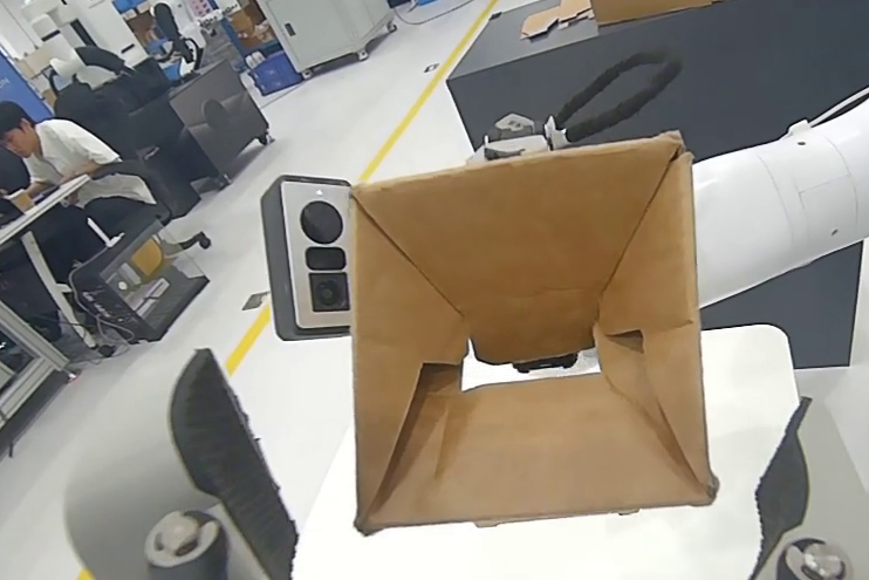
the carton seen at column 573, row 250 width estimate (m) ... 0.076
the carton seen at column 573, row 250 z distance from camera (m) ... 0.137
